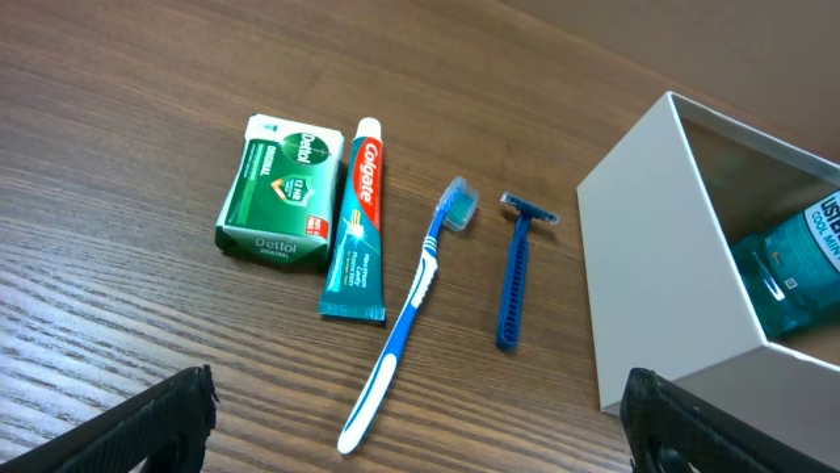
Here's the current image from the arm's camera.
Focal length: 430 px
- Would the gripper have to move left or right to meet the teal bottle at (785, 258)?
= right
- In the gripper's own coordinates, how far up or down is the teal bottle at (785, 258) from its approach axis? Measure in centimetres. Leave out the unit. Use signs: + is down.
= 7.6
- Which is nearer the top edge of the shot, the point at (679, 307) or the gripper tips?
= the point at (679, 307)
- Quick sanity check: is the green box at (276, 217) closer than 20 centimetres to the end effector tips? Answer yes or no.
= yes
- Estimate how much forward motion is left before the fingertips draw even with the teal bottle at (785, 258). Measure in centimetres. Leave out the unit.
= 19.9
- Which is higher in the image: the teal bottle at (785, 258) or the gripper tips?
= the teal bottle at (785, 258)
